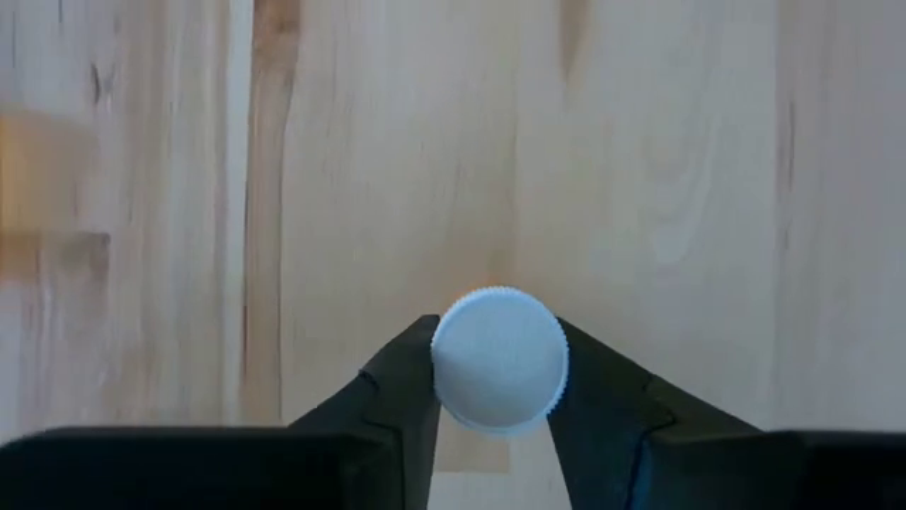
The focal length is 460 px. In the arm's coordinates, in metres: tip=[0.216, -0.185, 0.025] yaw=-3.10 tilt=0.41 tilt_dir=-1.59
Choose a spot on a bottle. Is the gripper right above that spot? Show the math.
Bottle: at (499, 359)
Where the gripper would land: (498, 338)
Error right in the picture ≈ -0.003 m
Error up in the picture ≈ -0.001 m
Picture right, in the arm's axes = (cos(yaw), sin(yaw)) = (cos(-3.10), sin(-3.10)) = (-0.999, -0.042)
Picture up, in the arm's axes = (-sin(yaw), cos(yaw)) = (0.042, -0.999)
Move = error right · picture right + error up · picture up = -0.003 · (-0.999, -0.042) + (-0.001) · (0.042, -0.999) = (0.003, 0.001) m
Goal = tip + move = (0.216, -0.185) + (0.003, 0.001) = (0.219, -0.184) m
Distance to move = √(0.003² + 0.001²) = 0.003 m
Lined up (within 0.02 m)? 0.003 < 0.02, so yes
